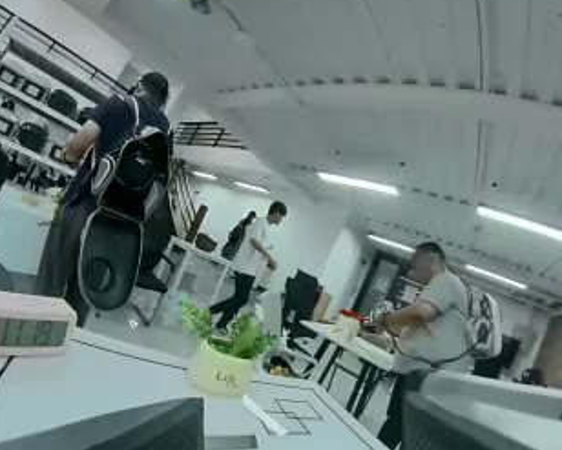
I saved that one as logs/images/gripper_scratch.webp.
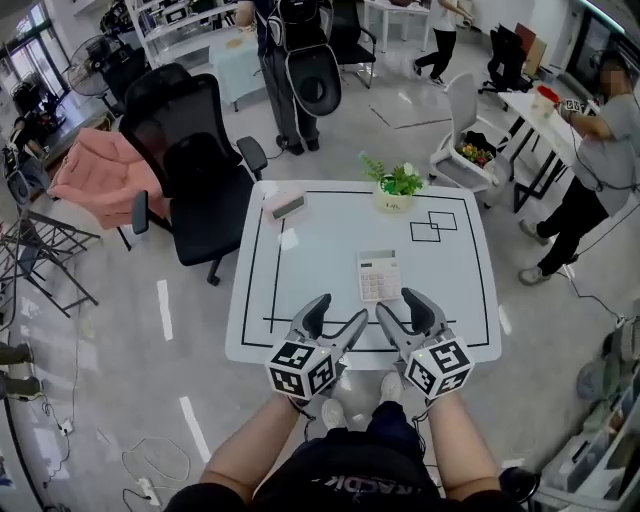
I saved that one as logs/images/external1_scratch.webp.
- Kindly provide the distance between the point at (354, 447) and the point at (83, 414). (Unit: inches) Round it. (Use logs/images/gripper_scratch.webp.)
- 18 in
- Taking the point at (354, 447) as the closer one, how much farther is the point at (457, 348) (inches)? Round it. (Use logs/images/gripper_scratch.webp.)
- 29 in
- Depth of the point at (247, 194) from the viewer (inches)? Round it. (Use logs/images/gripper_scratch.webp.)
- 210 in
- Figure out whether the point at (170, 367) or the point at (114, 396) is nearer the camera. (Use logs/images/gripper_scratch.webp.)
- the point at (114, 396)
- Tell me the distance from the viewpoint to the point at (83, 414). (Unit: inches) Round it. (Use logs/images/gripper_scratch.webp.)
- 10 in
